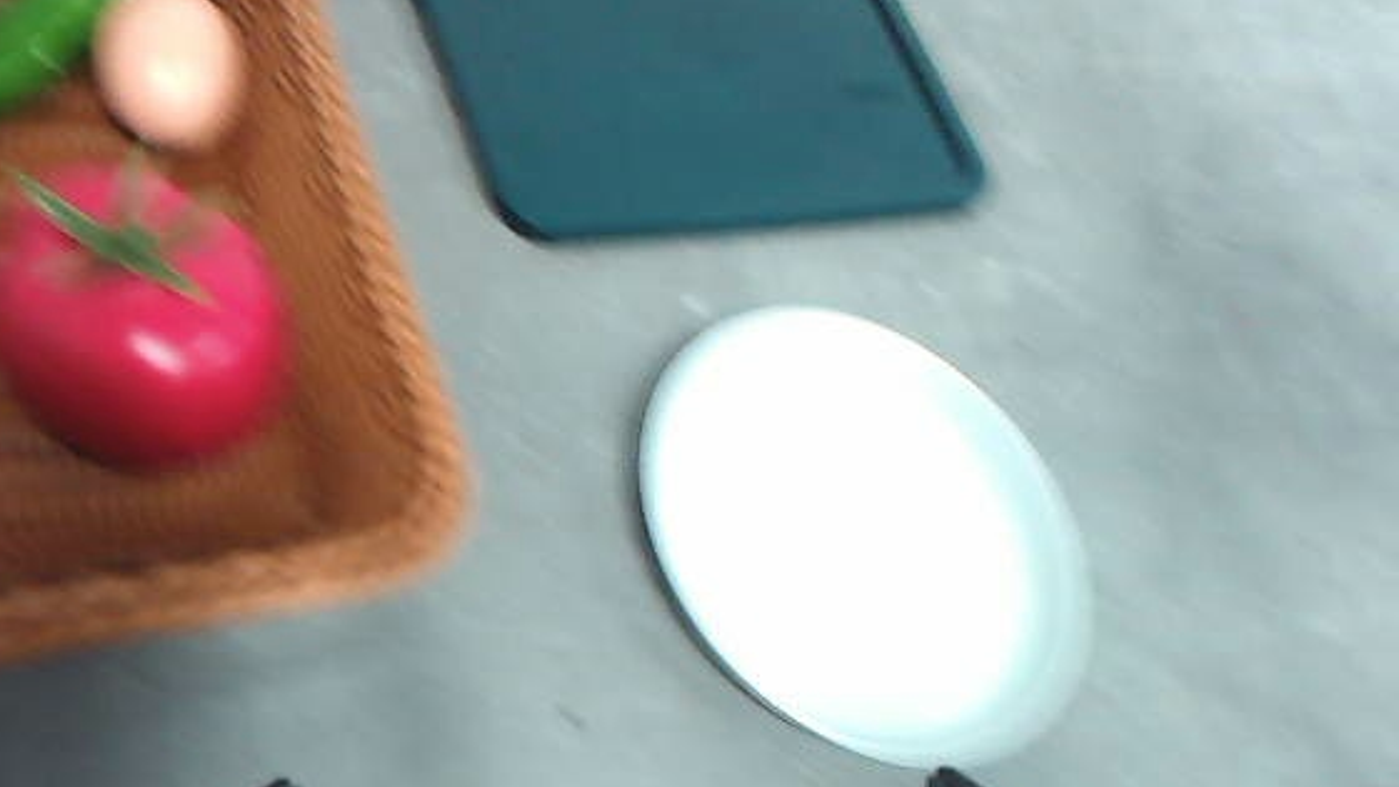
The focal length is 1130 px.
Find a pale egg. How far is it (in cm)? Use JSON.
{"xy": [168, 56], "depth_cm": 37.3}
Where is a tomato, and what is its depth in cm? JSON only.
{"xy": [131, 308], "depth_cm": 29.7}
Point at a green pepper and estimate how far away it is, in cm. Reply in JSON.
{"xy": [26, 43], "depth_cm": 36.9}
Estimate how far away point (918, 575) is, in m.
0.453
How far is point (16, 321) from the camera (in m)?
0.301
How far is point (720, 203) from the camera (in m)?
0.501
